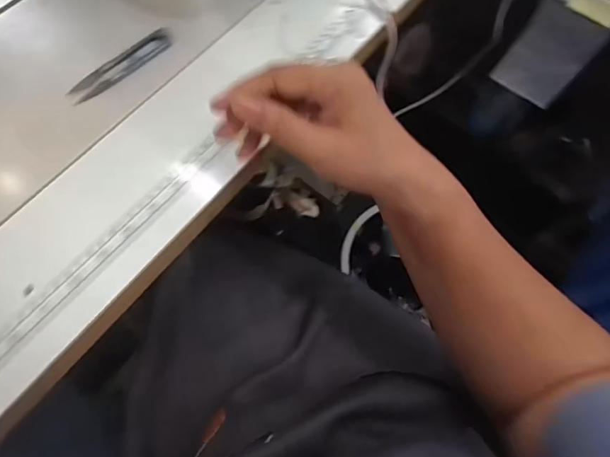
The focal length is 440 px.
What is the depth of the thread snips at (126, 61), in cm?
40.5
